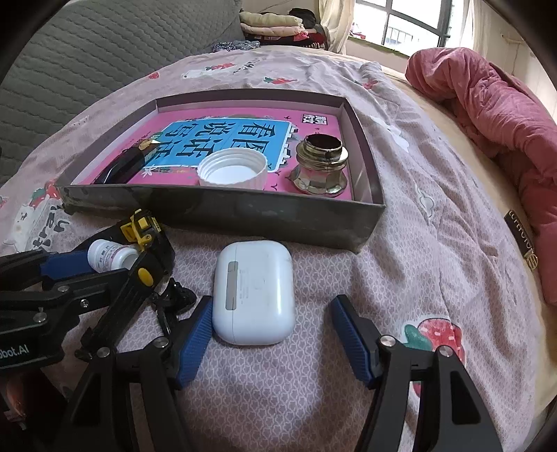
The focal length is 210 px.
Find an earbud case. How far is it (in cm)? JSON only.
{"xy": [253, 291], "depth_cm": 10.4}
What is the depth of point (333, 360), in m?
0.095
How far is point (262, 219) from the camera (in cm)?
12.1
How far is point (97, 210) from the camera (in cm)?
14.1
